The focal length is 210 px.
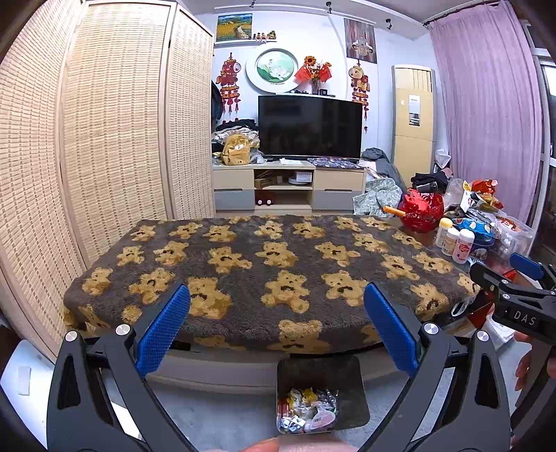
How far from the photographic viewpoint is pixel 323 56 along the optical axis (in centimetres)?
178.0

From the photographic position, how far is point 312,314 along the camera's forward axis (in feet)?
1.234

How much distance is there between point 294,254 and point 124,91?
2.928 ft

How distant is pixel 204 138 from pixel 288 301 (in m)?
1.119

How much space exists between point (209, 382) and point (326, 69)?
8.294ft

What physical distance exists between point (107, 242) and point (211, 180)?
0.794m

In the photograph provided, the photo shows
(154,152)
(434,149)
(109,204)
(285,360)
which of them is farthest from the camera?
(434,149)

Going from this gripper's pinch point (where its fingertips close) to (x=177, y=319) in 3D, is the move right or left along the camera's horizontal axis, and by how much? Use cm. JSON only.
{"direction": "left", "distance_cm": 5.1}

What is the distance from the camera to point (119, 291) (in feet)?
1.269

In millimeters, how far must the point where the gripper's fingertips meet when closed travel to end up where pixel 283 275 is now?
373

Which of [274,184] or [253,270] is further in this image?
[274,184]

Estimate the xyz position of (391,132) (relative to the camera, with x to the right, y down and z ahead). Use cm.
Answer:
(128.6, -104.7, 204.7)

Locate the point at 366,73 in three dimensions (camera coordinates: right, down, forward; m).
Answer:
(1.001, -1.710, 1.851)

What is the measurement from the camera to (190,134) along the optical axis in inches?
39.66

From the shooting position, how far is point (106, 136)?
0.572m

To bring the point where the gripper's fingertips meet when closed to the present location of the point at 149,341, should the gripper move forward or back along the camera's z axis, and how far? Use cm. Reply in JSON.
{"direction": "back", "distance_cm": 6.5}

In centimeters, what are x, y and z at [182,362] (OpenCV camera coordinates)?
(-25.0, 35.9, 42.9)

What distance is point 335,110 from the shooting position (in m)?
1.924

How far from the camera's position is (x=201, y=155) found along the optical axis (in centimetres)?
116.7

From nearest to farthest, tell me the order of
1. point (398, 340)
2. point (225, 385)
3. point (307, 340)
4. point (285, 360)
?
point (398, 340)
point (307, 340)
point (285, 360)
point (225, 385)

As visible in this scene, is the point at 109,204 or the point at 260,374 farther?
the point at 109,204

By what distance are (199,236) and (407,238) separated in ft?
2.346

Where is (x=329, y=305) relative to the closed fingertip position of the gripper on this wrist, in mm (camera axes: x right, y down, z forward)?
(101, 128, 268)

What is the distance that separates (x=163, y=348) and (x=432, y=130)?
2.375m

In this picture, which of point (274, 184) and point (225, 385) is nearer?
point (225, 385)

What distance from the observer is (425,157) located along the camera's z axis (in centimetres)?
170.0

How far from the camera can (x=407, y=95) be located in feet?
5.199
